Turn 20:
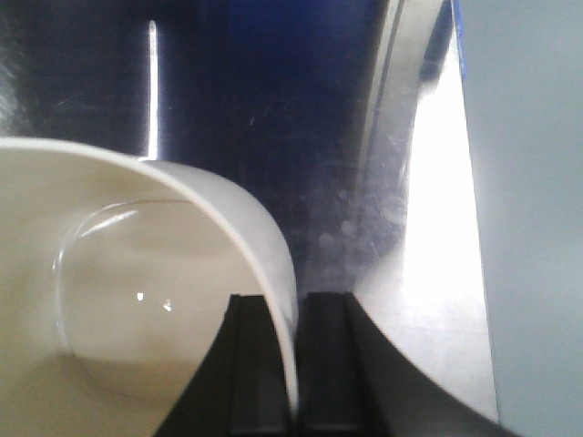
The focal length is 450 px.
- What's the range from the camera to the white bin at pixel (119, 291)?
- 7 inches
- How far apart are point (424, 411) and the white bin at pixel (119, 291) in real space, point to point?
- 5 inches
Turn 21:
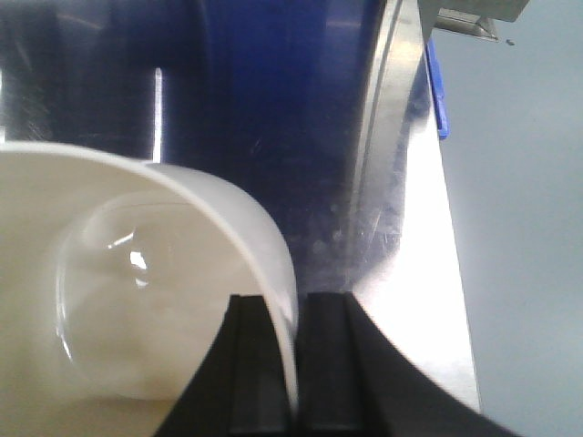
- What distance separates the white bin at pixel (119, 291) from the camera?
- 7 inches
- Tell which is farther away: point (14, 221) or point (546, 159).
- point (546, 159)
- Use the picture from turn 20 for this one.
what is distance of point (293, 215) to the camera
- 12 inches
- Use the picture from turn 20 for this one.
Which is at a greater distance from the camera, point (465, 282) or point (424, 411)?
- point (465, 282)
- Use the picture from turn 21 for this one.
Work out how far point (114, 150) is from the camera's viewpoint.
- 14 inches
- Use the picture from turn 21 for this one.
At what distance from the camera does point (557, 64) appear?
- 55 inches
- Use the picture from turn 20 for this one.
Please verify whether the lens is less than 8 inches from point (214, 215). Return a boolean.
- true
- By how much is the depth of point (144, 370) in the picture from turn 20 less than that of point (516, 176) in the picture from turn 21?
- 40 inches
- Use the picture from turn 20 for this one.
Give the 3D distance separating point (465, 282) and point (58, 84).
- 12 inches
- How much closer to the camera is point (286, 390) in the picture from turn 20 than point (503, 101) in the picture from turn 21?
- 48 inches
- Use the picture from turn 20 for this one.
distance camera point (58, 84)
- 13 inches
